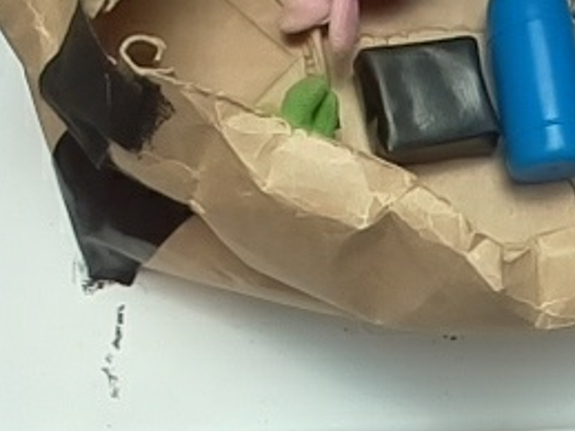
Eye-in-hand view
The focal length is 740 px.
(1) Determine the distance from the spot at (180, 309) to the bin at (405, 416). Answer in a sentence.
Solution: Taking depth into account, the spot at (180, 309) and the bin at (405, 416) are 4 inches apart.
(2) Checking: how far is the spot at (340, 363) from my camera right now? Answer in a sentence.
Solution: The depth at the spot at (340, 363) is 11 inches.
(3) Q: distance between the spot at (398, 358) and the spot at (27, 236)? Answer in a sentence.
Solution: As the crow flies, the spot at (398, 358) to the spot at (27, 236) is 6 inches.
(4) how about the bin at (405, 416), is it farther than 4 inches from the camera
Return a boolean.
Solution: True
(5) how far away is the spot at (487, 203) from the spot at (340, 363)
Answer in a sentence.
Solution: The estimated distance from the spot at (487, 203) to the spot at (340, 363) is 3 inches.
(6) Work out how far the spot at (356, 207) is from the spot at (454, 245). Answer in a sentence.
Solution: Measured point to point, the spot at (356, 207) and the spot at (454, 245) are 1 inch apart.
